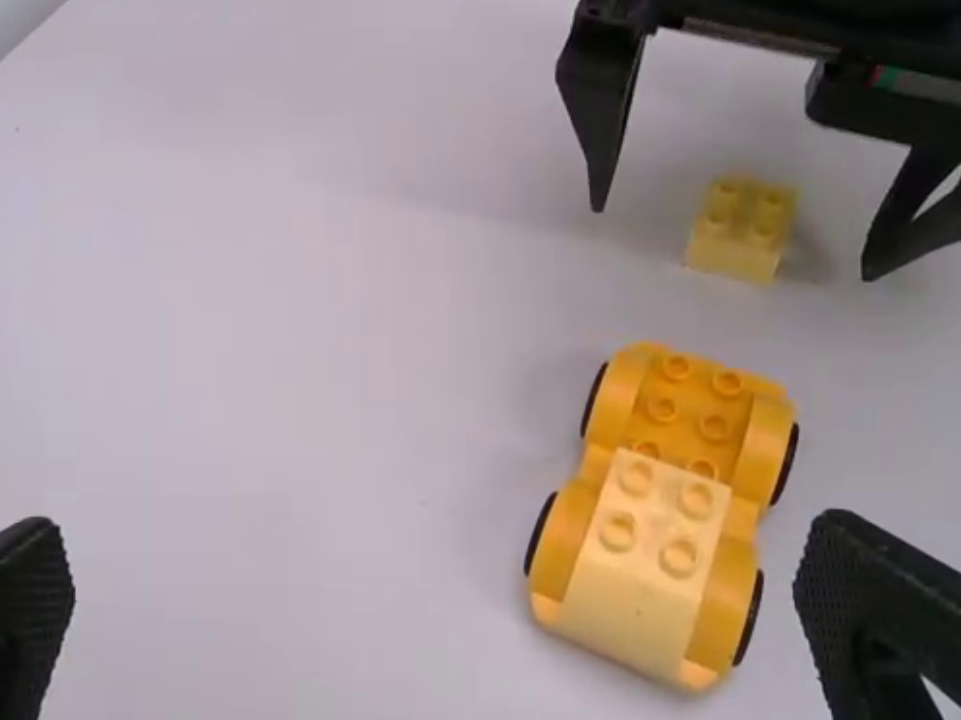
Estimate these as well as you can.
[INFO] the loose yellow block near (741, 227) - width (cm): 3.2
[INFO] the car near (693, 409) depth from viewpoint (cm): 23.2
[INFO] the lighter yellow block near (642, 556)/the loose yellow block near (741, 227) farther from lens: loose yellow block
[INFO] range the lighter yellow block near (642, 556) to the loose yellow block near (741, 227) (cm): 13.7
